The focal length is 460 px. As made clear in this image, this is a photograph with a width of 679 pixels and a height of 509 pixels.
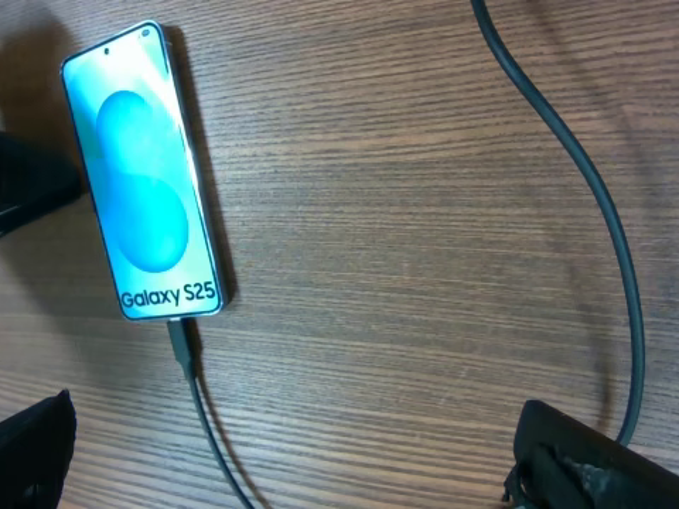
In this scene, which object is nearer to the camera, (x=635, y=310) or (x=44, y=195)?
(x=635, y=310)

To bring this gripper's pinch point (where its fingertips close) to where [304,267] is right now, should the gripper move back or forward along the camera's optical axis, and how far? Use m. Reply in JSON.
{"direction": "forward", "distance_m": 0.126}

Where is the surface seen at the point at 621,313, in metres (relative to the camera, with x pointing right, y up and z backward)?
(0.109, -0.023, -0.188)

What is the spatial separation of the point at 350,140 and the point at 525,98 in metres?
0.071

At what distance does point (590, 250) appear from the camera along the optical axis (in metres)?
0.187

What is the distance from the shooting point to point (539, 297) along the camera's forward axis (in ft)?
0.640

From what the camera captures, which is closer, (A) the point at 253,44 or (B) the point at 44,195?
(A) the point at 253,44

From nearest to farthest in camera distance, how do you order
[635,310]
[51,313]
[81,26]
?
[635,310]
[81,26]
[51,313]

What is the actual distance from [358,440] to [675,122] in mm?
186

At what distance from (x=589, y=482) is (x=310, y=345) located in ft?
0.527

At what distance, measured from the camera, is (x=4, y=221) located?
22.6cm

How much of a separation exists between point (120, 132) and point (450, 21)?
163mm

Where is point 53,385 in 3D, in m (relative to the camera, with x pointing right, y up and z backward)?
(-0.190, -0.087, -0.285)

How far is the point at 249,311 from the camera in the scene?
0.233 metres

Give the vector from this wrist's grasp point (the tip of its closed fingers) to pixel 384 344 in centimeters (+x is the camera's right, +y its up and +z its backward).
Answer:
(3.0, -0.7, -12.3)

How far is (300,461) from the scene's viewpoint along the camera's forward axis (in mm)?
242

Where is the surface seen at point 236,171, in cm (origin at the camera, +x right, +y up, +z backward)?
(-5.1, 4.1, -22.1)

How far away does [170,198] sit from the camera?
0.225 meters

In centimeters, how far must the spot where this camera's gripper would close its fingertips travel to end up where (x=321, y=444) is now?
15.5

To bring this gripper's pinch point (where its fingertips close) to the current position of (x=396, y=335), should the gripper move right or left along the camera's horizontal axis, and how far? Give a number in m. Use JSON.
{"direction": "right", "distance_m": 0.035}

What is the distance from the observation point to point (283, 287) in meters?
0.226

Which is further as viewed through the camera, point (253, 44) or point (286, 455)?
point (286, 455)

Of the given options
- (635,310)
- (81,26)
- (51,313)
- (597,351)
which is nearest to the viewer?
(635,310)

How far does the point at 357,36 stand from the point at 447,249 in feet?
0.323

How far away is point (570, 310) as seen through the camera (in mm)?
193

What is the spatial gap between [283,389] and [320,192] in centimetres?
10.4

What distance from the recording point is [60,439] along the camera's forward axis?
8.5cm
